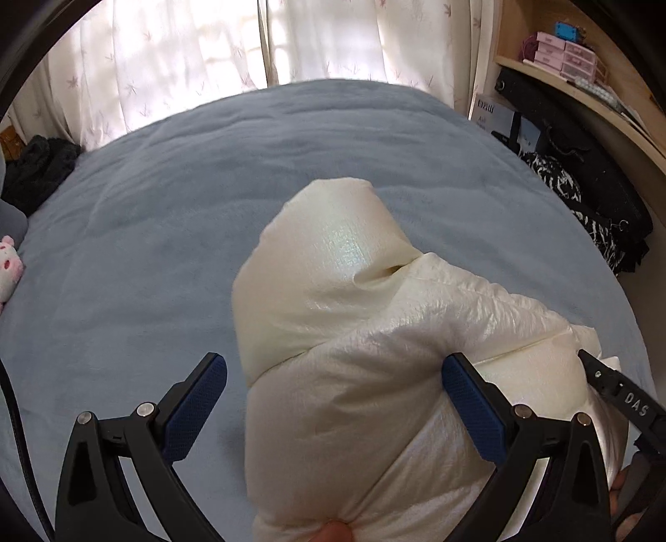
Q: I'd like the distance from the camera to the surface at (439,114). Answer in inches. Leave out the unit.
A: 23.3
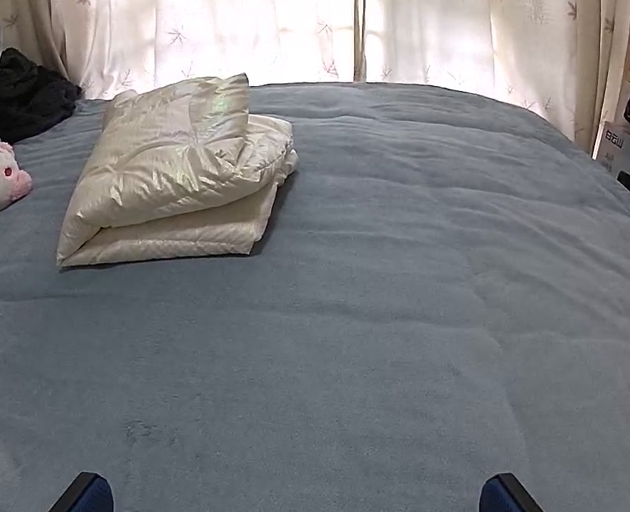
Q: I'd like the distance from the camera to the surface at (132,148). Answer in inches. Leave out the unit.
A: 21.7
